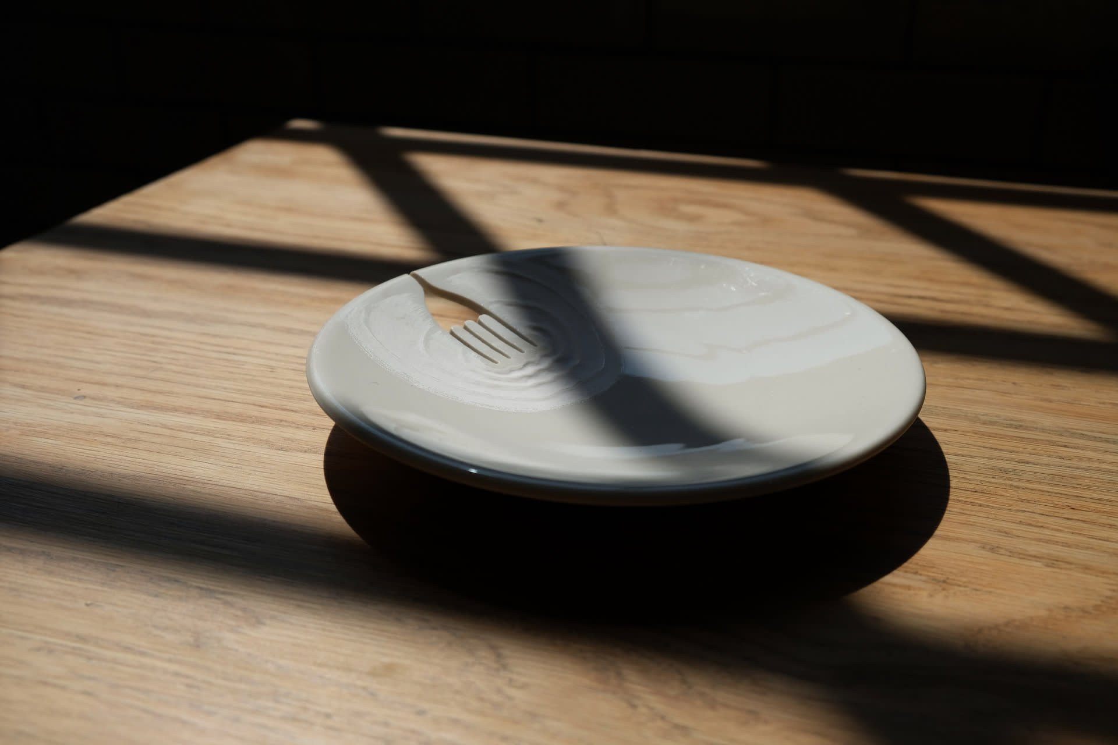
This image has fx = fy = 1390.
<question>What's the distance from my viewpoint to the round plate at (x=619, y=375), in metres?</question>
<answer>Around 0.514 metres.</answer>
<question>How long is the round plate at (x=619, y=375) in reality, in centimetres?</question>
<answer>Estimated 22.0 centimetres.</answer>
